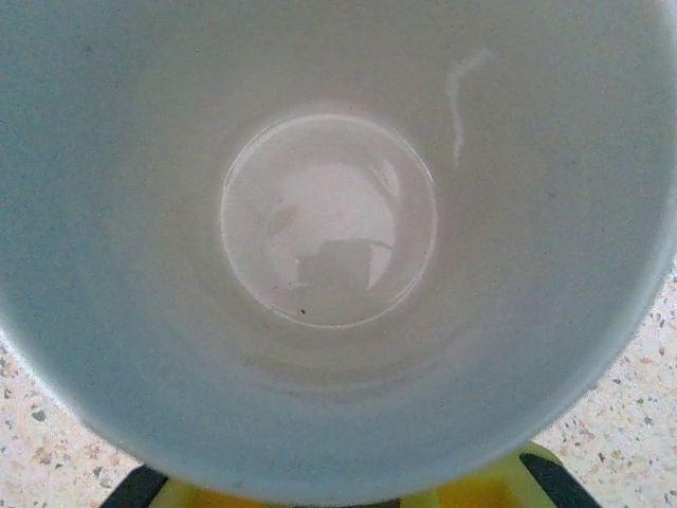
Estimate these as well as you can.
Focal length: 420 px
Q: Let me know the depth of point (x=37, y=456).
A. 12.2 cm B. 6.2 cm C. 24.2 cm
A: A.
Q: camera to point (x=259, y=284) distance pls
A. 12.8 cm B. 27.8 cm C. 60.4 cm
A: A.
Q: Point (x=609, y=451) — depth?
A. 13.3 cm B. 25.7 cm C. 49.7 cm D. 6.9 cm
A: A.
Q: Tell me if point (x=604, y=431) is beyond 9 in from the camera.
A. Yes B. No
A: B.
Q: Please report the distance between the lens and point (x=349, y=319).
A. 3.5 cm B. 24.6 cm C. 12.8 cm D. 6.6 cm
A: C.
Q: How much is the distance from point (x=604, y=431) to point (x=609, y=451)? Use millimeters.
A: 6 mm
